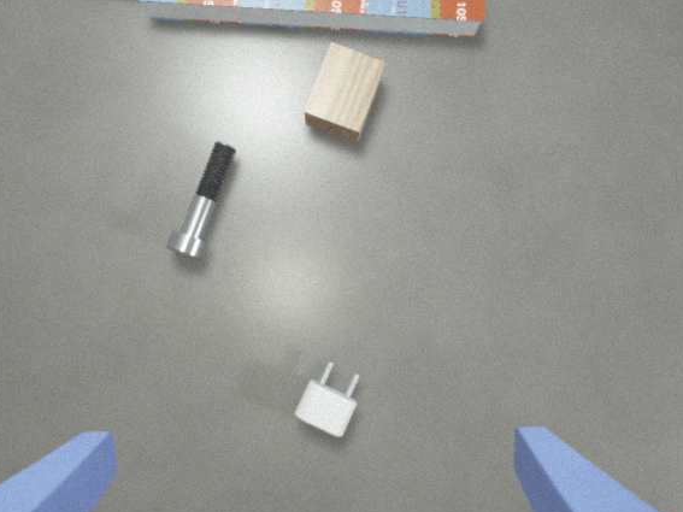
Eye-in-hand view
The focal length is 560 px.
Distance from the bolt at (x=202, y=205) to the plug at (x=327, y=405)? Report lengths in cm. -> I'd say 15.3 cm.
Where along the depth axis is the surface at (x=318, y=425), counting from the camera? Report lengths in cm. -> Somewhere near 35.2 cm.
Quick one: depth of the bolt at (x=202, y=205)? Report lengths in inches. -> Approximately 14.6 in.
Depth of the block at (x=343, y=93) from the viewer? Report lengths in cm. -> Depth: 37.8 cm.
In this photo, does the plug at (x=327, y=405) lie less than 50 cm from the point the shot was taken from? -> Yes.
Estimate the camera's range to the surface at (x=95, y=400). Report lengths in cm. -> Roughly 37.3 cm.
